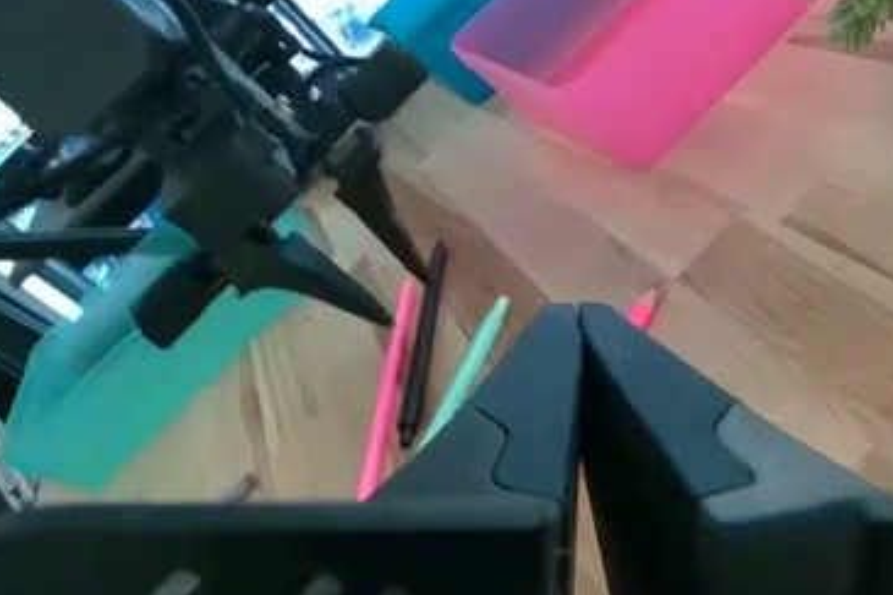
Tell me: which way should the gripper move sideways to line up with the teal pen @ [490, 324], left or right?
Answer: Left
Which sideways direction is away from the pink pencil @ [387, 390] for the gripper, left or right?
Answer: Right
